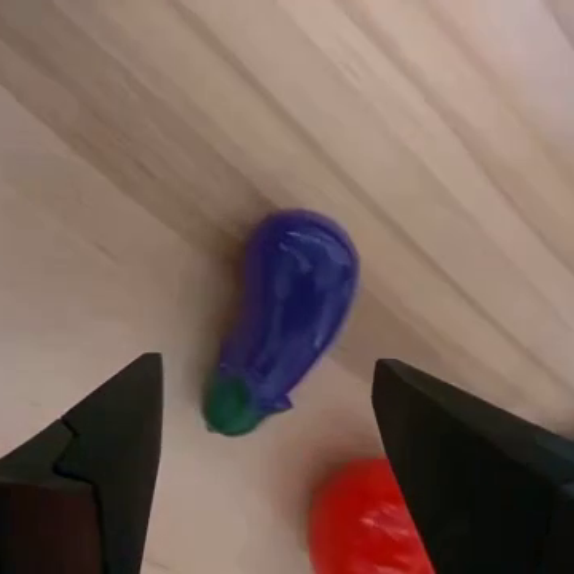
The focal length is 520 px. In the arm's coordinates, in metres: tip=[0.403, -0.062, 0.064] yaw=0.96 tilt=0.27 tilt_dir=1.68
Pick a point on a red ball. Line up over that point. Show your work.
Red ball: at (364, 534)
Where the gripper would land: (209, 312)
Gap right in the image ≈ 0.047 m
Gap up in the image ≈ -0.070 m
Image right, in the arm's axes = (cos(yaw), sin(yaw)) = (cos(0.96), sin(0.96)) = (0.574, 0.819)
Image up, in the arm's axes = (-sin(yaw), cos(yaw)) = (-0.819, 0.574)
Move = gap right · image right + gap up · image up = 0.047 · (0.574, 0.819) + (-0.070) · (-0.819, 0.574) = (0.084, -0.002) m
New position = tip + move = (0.403, -0.062) + (0.084, -0.002) = (0.487, -0.064) m
Distance to move = √(0.084² + (-0.002)²) = 0.084 m
Lined up before moving (within 0.02 m)? 0.084 ≥ 0.02, so no
